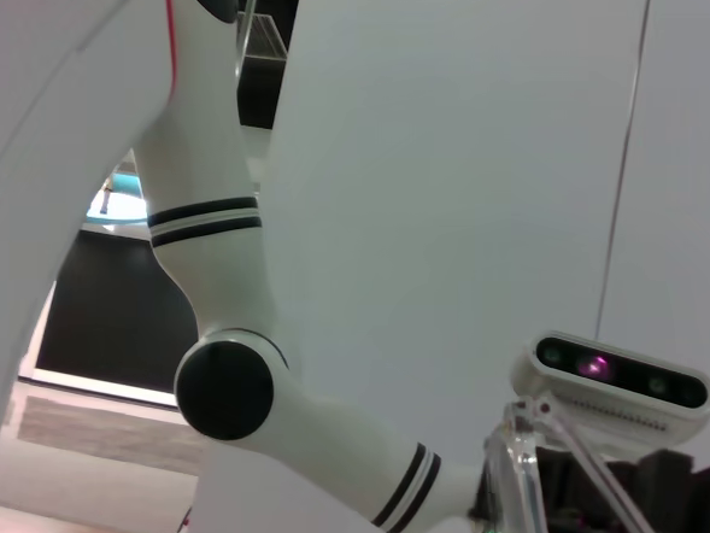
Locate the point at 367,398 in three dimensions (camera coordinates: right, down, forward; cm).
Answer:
(1.1, 12.4, 68.7)

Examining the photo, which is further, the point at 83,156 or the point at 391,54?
the point at 391,54

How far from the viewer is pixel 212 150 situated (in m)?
0.390

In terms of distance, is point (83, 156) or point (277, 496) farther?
point (277, 496)

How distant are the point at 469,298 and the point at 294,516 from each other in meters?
0.260

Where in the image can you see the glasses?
[517, 478]

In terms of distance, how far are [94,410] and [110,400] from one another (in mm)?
105

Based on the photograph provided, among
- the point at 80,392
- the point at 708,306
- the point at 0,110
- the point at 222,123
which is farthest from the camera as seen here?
the point at 80,392

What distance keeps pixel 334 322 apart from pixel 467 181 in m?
0.186

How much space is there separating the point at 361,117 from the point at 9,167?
1.636 ft

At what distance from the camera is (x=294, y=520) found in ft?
2.235

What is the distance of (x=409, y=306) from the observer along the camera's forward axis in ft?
2.270

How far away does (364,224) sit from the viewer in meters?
0.701

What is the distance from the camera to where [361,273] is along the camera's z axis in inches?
27.45

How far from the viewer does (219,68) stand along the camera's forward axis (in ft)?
1.266

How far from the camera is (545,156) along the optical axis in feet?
2.289

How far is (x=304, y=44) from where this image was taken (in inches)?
28.51

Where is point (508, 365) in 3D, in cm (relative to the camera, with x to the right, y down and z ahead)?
(14.3, 9.3, 68.2)
